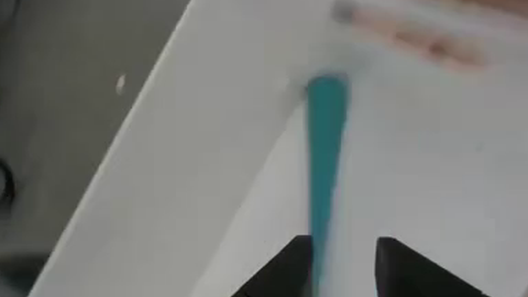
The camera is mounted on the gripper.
remaining fingertip advance to the blue-handled utensil seen at (325, 153), in cm?
Answer: 10.3 cm
How far do I shift left or right to line up with the blue-handled utensil seen at (325, 153), in cm?
Answer: Left: 0.4 cm
